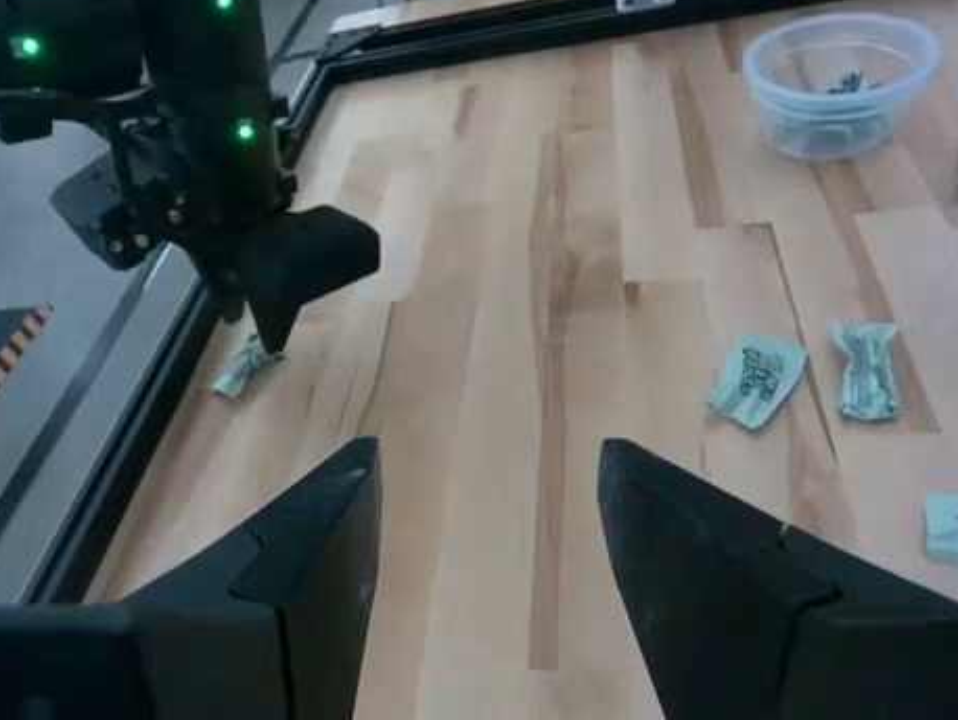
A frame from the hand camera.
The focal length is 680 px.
**Determine the axial distance between the fingertips and the pale green Stevia packet at (766, 361). Measure in centimeters. Just the number.**
21.6

**sideways offset the pale green Stevia packet at (766, 361) vs gripper
Measure in centimeters. Just the number. Count left as positive.**
-15.5

